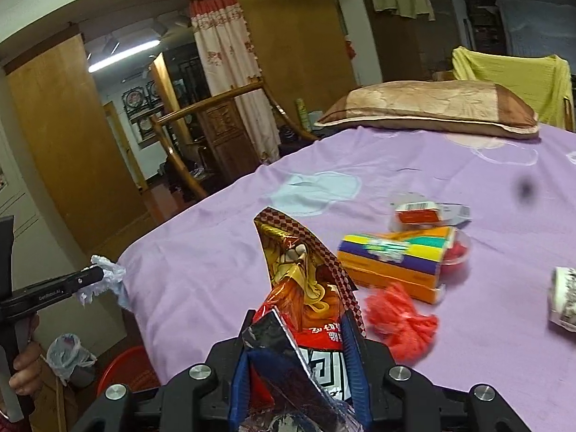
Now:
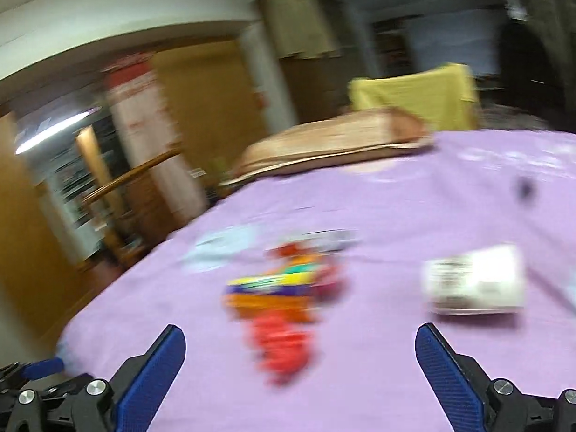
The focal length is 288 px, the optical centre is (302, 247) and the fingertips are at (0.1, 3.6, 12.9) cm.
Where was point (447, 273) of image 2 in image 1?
[575, 287]
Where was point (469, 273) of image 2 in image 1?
out of view
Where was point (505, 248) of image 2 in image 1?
out of view
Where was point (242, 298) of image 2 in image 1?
[353, 260]
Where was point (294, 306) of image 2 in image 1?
[420, 283]
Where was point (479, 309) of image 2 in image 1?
out of view
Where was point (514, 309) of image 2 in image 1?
out of view
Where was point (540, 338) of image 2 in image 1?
out of view
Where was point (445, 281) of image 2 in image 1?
[572, 294]
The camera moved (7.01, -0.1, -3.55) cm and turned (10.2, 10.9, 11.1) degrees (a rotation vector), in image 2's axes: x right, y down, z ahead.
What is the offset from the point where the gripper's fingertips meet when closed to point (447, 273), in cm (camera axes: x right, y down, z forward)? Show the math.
Match in image 1: (575, 287)
Lens distortion: too large to triangulate
Depth by eye: about 22.6 cm
Right of the camera: about 12.6 cm
Down from the camera: about 2.3 cm
Offset = (right, down, depth) - fingertips = (12.6, 2.3, 22.6) - (0.1, 3.6, 12.9) = (12.5, -1.3, 9.7) cm
Between the fingers? no
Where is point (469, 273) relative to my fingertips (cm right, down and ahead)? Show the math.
Match in image 1: out of view, so can't triangulate
Depth by eye: about 21.1 cm
Right of the camera: about 14.1 cm
Down from the camera: about 2.2 cm
Offset = (right, down, depth) - fingertips = (14.1, 2.2, 21.1) - (0.1, 3.6, 12.9) = (14.0, -1.4, 8.2) cm
Between the fingers? no
